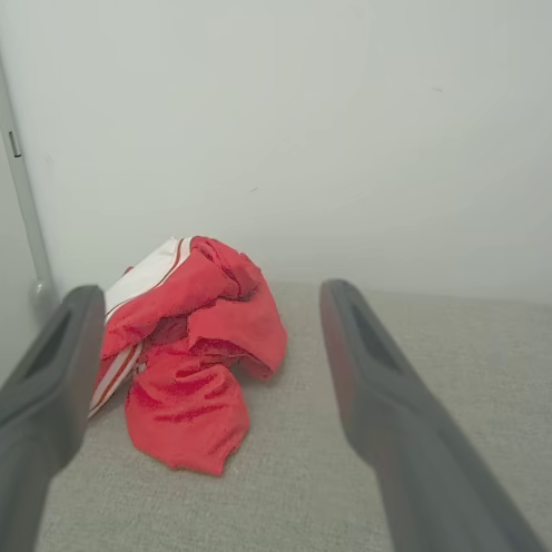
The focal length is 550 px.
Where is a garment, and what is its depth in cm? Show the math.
Pixel: (191, 350)
Endpoints: (135, 447), (234, 250)
Size in the image = √((234 - 135)² + (447 - 250)²) = 220 px
Physical size ≈ 14.7 cm
Depth = focal length · physical size / size in the image = 550 · 14.7 / 220 = 36.8 cm
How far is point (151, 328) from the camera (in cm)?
36.0
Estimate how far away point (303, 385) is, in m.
0.37
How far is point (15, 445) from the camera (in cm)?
7.2
